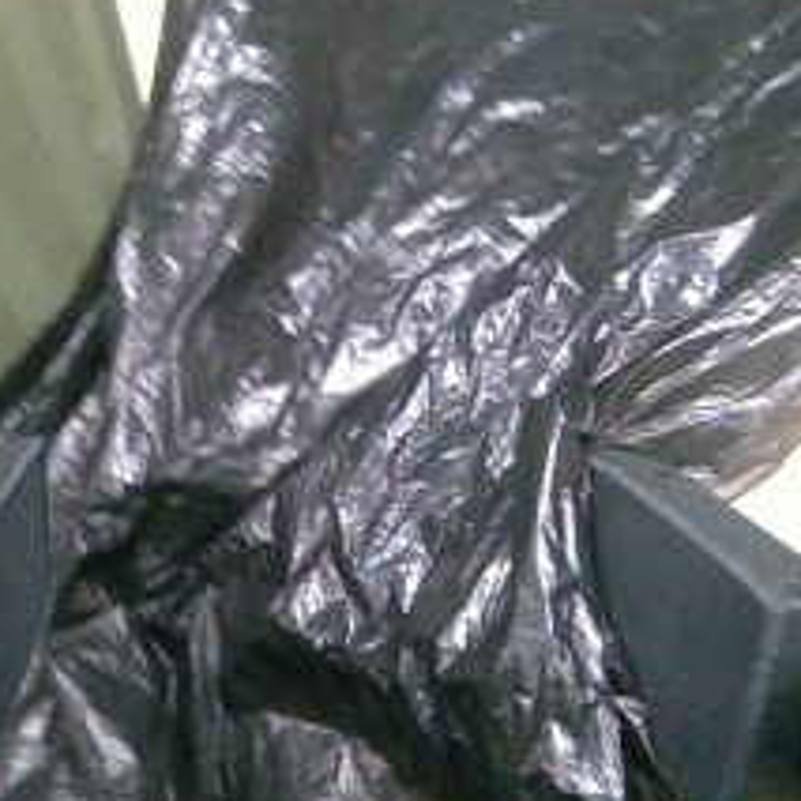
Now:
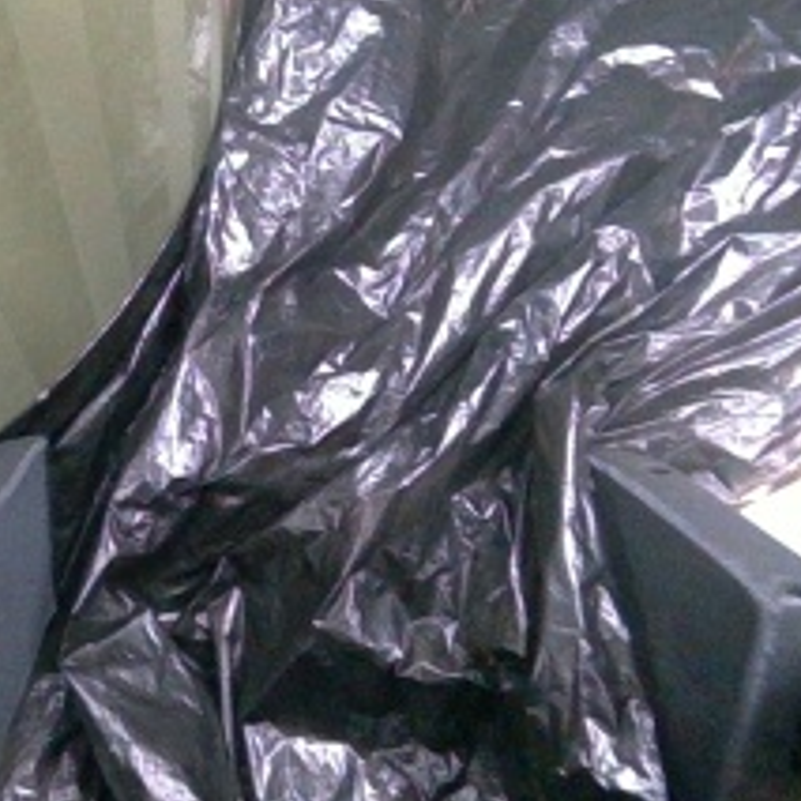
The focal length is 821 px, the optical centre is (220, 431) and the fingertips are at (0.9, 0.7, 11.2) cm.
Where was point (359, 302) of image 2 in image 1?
[274, 325]
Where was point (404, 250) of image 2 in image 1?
[311, 283]
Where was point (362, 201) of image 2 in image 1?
[269, 239]
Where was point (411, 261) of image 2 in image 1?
[319, 292]
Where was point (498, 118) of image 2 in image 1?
[392, 166]
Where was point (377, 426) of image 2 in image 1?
[299, 432]
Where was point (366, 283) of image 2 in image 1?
[280, 309]
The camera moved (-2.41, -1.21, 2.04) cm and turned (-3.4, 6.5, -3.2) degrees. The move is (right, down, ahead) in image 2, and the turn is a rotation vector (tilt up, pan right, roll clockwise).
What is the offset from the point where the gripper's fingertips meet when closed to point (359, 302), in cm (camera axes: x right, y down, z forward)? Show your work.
Same point in image 1: (274, 325)
Lens distortion: small
Without the rotation = (274, 325) rotated by (3.4, -6.5, 3.2) degrees = (188, 276)
Parallax in x = 188 - 359 = -171 px
Pixels from centre = 188 - 220 = -32 px
Depth = (focal length * move right - pixels from centre * move ahead) / parallax = (821 * (-2.41) - (-32) * 2.04) / (-171) = (-1978.61 - (-65.28)) / (-171) = -1913.33 / (-171) = 11.2 cm
Right of the camera = (x - centre x) * depth / focal length = (359 - 220) * 11.2 / 821 = 1.9 cm
Down from the camera = (y - centre y) * depth / focal length = (302 - 431) * 11.2 / 821 = -1.8 cm
Offset = (right, down, depth) - fingertips = (1.9, -1.8, 11.2) - (0.9, 0.7, 11.2) = (1.0, -2.5, 0.0) cm
Between the fingers? no
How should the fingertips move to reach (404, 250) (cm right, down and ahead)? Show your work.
Same point in image 1: (311, 283)
Lens distortion: small
Without the rotation = (311, 283) rotated by (3.4, -6.5, 3.2) degrees = (228, 236)
Parallax in x = 228 - 404 = -176 px
Pixels from centre = 228 - 220 = 8 px
Depth = (focal length * move right - pixels from centre * move ahead) / parallax = (821 * (-2.41) - 8 * 2.04) / (-176) = (-1978.61 - 16.32) / (-176) = -1994.93 / (-176) = 11.3 cm
Right of the camera = (x - centre x) * depth / focal length = (404 - 220) * 11.3 / 821 = 2.5 cm
Down from the camera = (y - centre y) * depth / focal length = (250 - 431) * 11.3 / 821 = -2.5 cm
Offset = (right, down, depth) - fingertips = (2.5, -2.5, 11.3) - (0.9, 0.7, 11.2) = (1.6, -3.2, 0.1) cm
Between the fingers? no
